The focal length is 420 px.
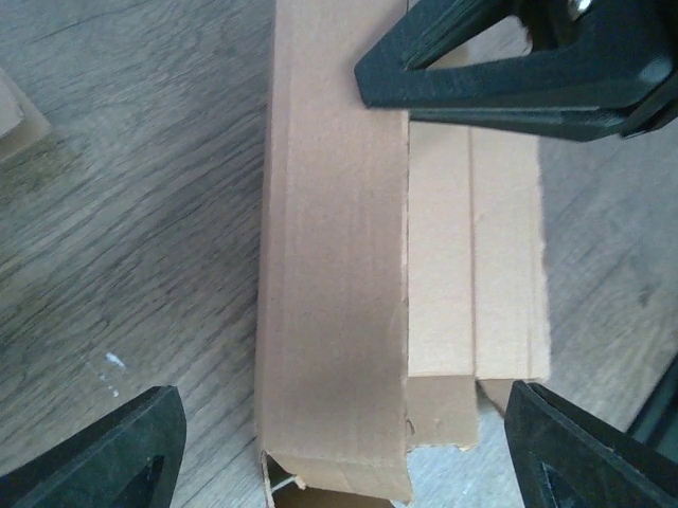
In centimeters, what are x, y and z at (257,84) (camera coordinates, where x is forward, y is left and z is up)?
(27.7, 5.7, 11.7)

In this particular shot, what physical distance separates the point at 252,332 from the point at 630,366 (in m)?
0.27

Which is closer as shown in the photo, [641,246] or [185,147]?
[185,147]

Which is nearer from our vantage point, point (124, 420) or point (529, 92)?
point (124, 420)

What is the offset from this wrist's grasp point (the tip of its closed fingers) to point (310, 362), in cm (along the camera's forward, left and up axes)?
(3.3, 1.1, 0.2)

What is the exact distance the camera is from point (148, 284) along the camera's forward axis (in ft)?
0.77

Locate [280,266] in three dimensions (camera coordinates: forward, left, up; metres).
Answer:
(0.132, 0.020, -0.003)

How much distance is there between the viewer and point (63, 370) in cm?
21.5

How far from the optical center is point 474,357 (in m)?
0.21

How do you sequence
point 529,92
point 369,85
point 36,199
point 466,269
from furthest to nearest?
1. point 36,199
2. point 466,269
3. point 369,85
4. point 529,92

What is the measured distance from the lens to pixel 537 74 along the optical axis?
0.11 m

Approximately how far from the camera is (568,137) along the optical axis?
5.43 inches

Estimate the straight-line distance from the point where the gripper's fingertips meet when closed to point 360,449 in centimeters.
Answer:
3.5

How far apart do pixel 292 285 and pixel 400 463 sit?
0.06 metres

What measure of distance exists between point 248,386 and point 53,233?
0.14 m

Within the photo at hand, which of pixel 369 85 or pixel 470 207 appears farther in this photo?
pixel 470 207

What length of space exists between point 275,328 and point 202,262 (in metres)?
0.13

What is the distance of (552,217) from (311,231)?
0.24 metres

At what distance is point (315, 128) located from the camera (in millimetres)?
136

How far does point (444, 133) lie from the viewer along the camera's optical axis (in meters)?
0.20

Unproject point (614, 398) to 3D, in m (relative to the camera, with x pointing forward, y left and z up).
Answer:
(0.288, -0.191, -0.099)

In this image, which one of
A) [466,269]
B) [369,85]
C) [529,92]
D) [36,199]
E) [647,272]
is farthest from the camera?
[647,272]

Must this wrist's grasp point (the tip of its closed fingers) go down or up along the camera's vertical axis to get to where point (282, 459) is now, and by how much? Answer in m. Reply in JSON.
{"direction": "down", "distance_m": 0.030}

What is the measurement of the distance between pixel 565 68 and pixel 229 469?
0.23 m

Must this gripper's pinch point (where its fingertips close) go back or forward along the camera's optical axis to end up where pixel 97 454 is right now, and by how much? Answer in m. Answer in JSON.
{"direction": "back", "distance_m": 0.032}

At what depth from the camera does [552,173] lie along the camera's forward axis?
31.8cm

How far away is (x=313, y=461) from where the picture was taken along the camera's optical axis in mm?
127
